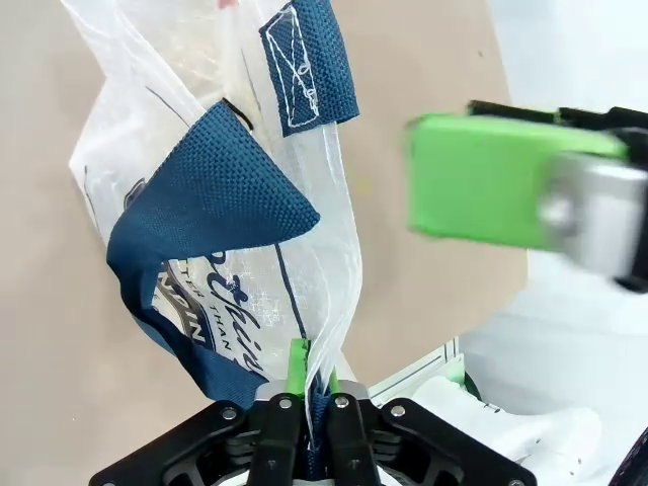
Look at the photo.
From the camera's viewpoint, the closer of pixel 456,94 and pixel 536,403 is pixel 456,94.
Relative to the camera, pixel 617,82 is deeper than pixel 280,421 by 43.6 centimeters.
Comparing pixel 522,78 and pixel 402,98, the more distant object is pixel 522,78.
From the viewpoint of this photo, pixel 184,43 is 30.5 centimeters away.
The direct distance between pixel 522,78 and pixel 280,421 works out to 88.3 centimeters.
